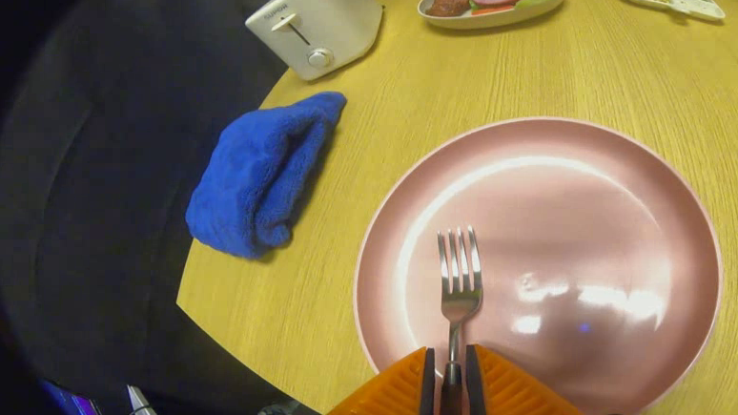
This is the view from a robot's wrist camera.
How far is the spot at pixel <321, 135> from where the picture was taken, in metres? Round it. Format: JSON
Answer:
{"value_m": 0.27}
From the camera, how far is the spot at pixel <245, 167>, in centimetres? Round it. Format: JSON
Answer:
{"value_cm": 24}
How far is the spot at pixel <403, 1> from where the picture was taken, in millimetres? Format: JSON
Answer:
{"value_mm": 444}
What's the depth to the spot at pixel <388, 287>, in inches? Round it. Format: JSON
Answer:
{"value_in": 7}
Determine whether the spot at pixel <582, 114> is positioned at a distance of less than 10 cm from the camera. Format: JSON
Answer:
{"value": false}
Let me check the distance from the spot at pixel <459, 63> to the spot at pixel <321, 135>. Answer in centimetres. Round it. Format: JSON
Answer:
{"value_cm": 15}
